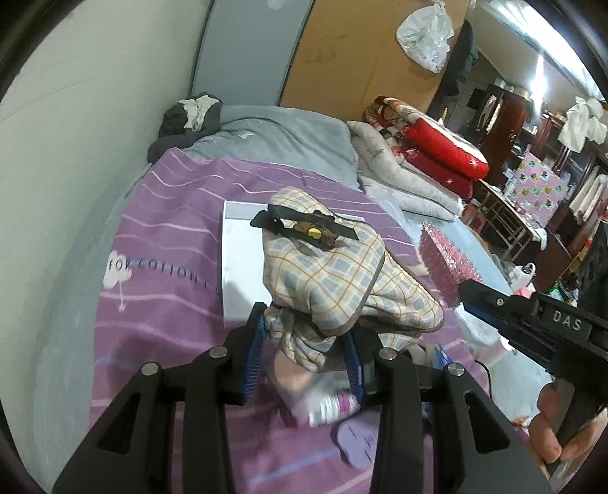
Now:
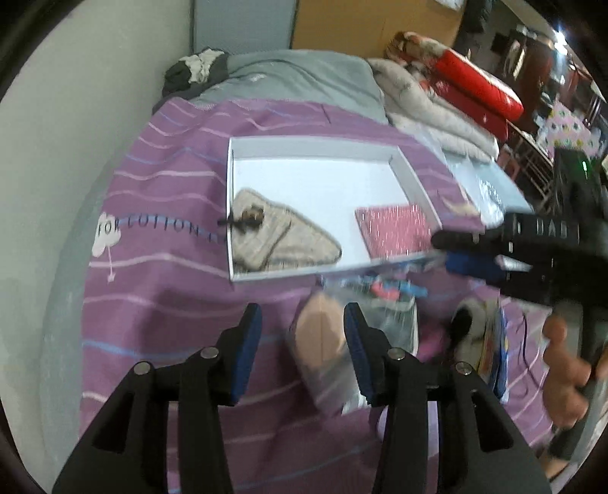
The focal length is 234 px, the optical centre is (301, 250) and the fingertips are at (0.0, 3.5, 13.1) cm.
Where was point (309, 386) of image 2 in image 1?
[287, 404]
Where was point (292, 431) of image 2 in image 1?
[275, 440]
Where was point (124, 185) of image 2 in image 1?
[132, 229]
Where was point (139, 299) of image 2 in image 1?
[148, 327]
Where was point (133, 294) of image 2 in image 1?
[142, 323]
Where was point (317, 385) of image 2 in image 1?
[293, 403]
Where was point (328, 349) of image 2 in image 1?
[300, 377]
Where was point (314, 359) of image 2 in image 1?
[289, 384]
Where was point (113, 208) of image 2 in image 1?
[122, 249]
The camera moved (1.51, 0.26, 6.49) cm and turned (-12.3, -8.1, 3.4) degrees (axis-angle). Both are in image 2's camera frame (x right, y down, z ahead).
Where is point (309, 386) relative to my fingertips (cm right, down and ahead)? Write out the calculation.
In image 1: (287, 404)
Lens distortion: too large to triangulate
Depth by eye ≈ 14.3 cm
Right of the camera ≈ 0.5 cm
Down from the camera ≈ 9.5 cm
Offset = (right, down, depth) - fingertips = (0.5, 9.5, 14.3) - (0.0, 3.5, 13.1) = (0.5, 6.0, 1.2) cm
Between the fingers? no
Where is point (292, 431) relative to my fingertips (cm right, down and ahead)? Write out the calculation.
In image 1: (275, 440)
Lens distortion: too large to triangulate
Depth by eye ≈ 14.6 cm
Right of the camera ≈ -0.7 cm
Down from the camera ≈ 14.5 cm
Offset = (right, down, depth) - fingertips = (-0.7, 14.5, 14.6) - (0.0, 3.5, 13.1) = (-0.7, 11.0, 1.5) cm
Between the fingers? no
